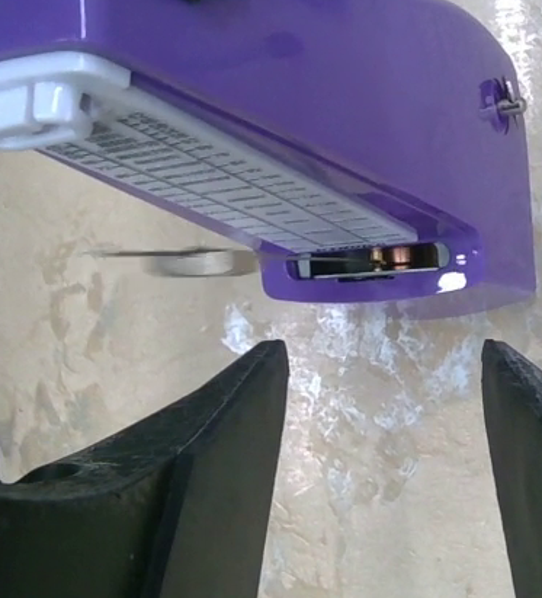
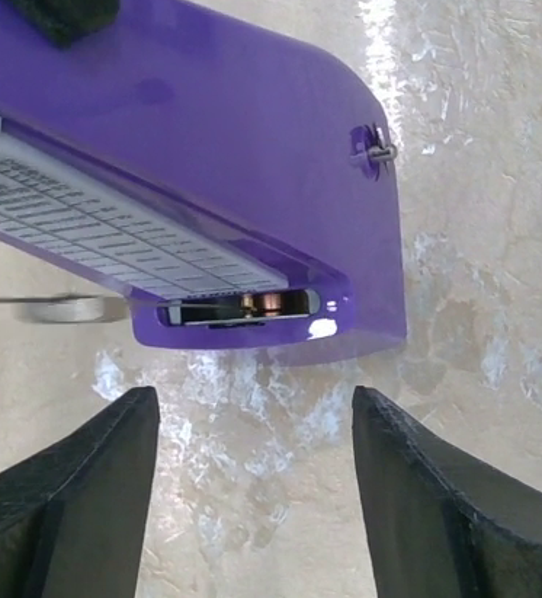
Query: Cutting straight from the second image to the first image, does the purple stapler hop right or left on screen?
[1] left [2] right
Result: 2
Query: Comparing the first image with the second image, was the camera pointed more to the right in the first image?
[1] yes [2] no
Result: 2
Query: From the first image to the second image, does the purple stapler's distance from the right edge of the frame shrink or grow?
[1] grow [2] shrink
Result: 1
